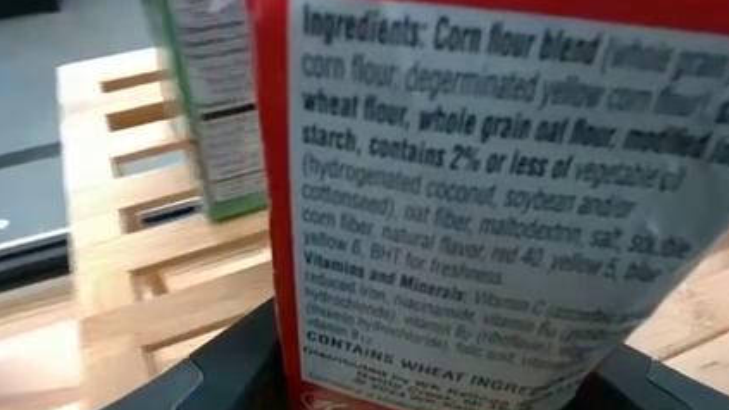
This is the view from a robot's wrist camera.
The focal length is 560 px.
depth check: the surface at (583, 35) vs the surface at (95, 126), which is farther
The surface at (95, 126) is further away.
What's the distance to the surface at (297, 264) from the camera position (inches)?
Close to 2.4 inches.
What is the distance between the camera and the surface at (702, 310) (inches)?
6.0 inches from the camera.
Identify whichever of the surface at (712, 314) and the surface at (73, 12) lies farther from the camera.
The surface at (73, 12) is further away.
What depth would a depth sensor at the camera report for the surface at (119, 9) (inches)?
94.0 inches or so.
